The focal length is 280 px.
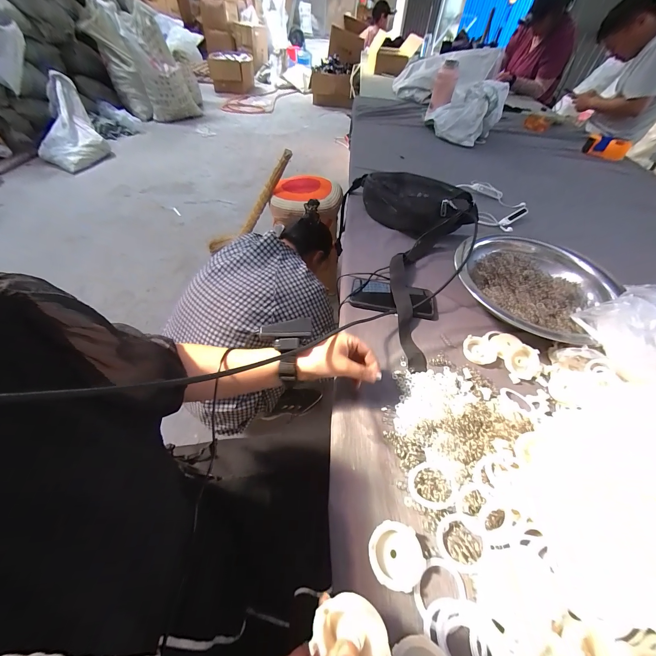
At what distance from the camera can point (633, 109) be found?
59.59 inches

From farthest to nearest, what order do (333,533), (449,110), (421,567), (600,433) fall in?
1. (449,110)
2. (600,433)
3. (333,533)
4. (421,567)

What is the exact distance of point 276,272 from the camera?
732mm

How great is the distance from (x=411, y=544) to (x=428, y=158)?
1.47 metres

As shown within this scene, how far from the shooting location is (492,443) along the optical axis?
1.213ft

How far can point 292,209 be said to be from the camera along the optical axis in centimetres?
115.4

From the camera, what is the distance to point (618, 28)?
156.1 cm

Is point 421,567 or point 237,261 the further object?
point 237,261

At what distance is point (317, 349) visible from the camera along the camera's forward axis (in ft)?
1.22

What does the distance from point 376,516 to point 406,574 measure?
0.06 metres

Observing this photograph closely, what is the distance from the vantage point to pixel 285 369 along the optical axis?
0.36 metres

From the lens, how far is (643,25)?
1.57 m

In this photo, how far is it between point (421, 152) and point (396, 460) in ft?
4.58

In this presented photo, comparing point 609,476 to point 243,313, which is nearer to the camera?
point 609,476

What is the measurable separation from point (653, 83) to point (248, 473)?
2.55 metres

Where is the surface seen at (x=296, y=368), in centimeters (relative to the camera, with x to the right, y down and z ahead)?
(-4.1, 5.3, 36.2)

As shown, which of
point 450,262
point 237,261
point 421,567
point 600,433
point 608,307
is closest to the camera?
point 421,567

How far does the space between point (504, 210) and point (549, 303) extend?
1.493 feet

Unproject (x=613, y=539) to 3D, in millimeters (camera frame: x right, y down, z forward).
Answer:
(313, 232, 302)

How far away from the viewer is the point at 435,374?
45.6cm

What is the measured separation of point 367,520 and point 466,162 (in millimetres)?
1438

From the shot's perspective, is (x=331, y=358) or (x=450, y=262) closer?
(x=331, y=358)

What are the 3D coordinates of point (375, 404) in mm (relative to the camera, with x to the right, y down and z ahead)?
(71, 115, 415)
